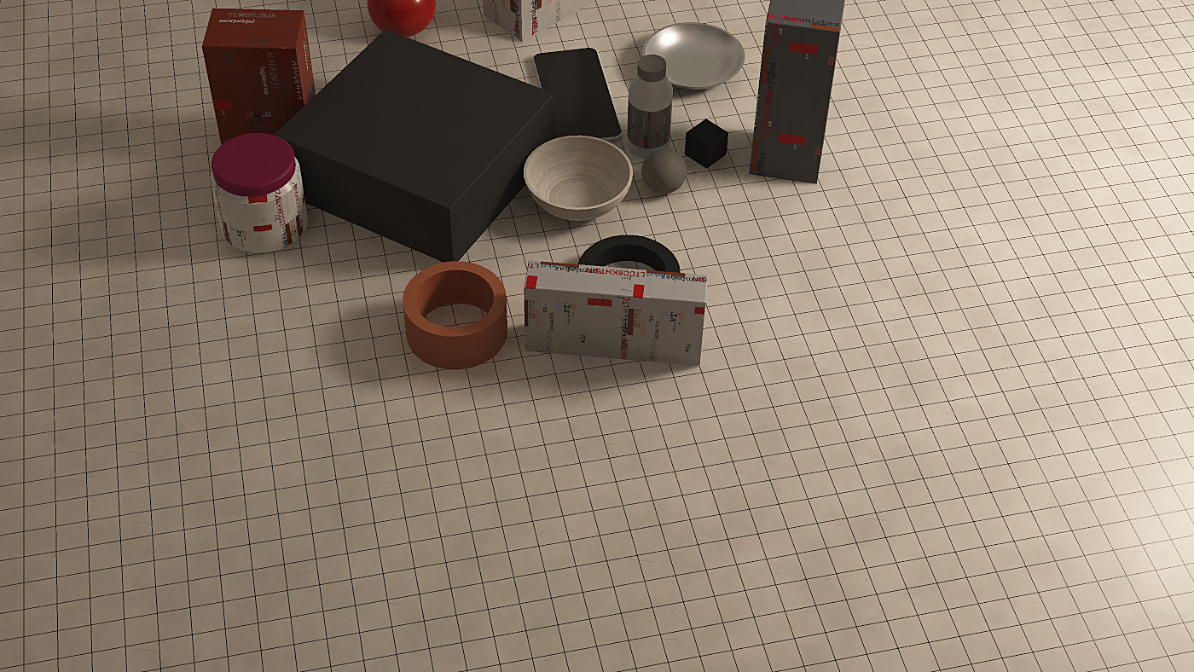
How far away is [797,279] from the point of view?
1.738 m

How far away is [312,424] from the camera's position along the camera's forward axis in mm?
1602

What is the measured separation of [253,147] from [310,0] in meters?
0.380

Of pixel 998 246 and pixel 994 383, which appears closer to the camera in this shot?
pixel 994 383

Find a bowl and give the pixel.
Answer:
[577, 176]

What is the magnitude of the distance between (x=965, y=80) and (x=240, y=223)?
2.743ft

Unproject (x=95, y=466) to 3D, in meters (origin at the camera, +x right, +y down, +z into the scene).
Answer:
(-0.461, 0.119, 1.565)

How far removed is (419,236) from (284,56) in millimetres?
229

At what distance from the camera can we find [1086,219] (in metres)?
1.803

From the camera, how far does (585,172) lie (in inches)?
71.96

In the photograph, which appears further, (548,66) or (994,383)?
(548,66)

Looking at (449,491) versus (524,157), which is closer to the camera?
(449,491)

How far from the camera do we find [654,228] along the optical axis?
1784 mm

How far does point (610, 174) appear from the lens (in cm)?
181.7

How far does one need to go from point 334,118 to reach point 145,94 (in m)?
0.281

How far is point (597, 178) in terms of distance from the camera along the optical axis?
5.983ft

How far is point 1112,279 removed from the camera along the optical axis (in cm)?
174.4

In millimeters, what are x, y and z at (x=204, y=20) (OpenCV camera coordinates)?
(-462, -371, 2007)
